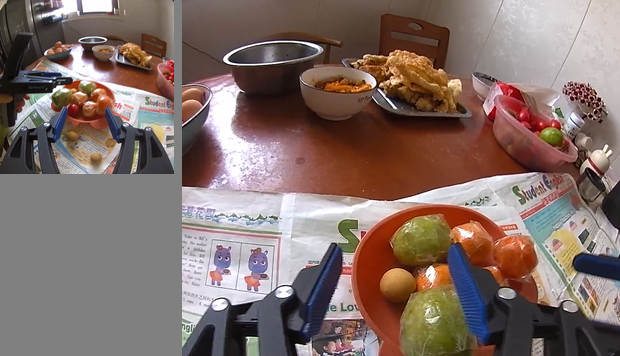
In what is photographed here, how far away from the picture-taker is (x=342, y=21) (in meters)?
0.936

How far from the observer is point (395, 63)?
388mm

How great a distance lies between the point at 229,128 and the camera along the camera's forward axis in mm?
255

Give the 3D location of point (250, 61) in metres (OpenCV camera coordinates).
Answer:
(-0.298, -0.242, 0.345)

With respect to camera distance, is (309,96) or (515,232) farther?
(309,96)

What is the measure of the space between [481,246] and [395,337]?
0.100m

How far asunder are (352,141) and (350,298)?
205mm

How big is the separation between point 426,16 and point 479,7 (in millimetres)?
384

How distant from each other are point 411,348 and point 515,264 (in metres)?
0.109

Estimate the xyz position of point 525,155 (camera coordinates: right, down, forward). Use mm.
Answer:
(226, -45, 373)

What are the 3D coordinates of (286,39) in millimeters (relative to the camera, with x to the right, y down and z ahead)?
(-527, -660, 835)

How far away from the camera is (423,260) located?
16.2cm

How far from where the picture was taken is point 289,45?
38.3 centimetres

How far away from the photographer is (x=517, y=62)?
855 mm

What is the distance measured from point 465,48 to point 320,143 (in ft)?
3.604

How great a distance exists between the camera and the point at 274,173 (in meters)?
0.223

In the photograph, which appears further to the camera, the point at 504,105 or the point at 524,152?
the point at 504,105

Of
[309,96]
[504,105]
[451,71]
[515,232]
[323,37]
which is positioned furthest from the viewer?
[451,71]

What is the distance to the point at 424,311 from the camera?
10.7 centimetres

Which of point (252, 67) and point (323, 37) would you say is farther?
point (323, 37)

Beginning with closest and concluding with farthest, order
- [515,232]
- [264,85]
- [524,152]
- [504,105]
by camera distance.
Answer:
[515,232] < [264,85] < [524,152] < [504,105]

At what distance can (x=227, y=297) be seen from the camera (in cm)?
12.0

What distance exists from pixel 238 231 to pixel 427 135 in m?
0.298
